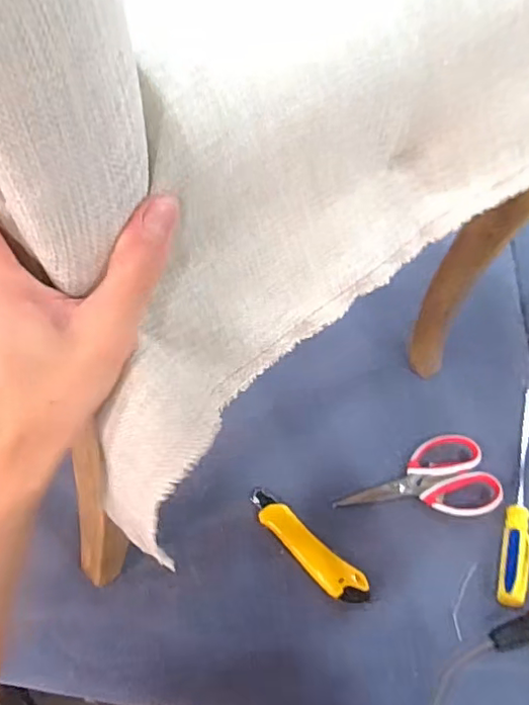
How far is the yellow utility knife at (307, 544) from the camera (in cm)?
63.0
